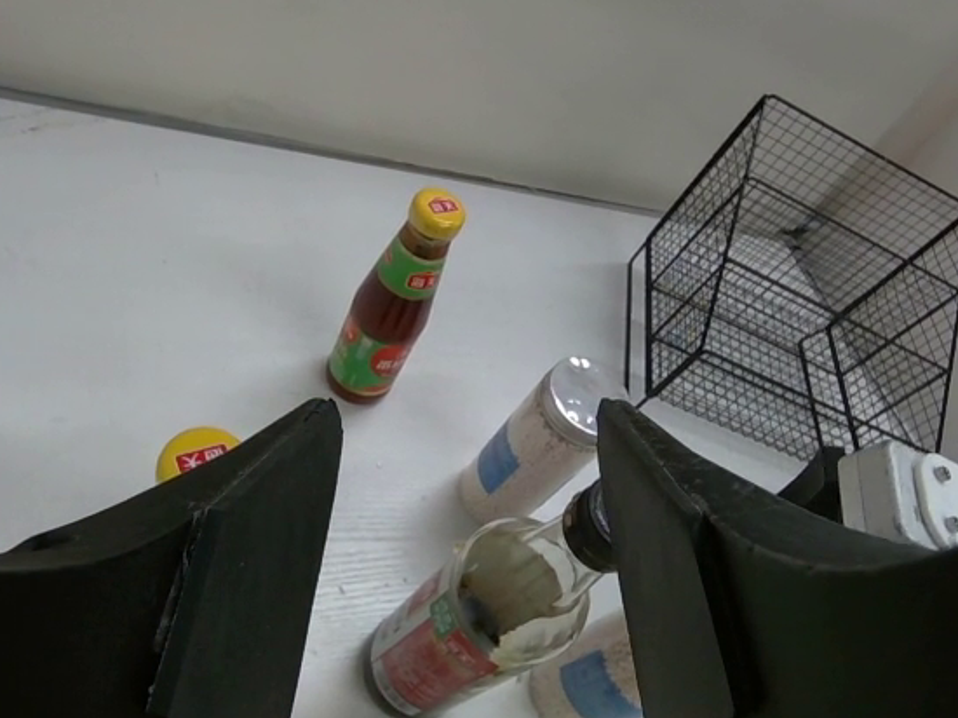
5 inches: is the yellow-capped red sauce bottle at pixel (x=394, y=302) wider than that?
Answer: no
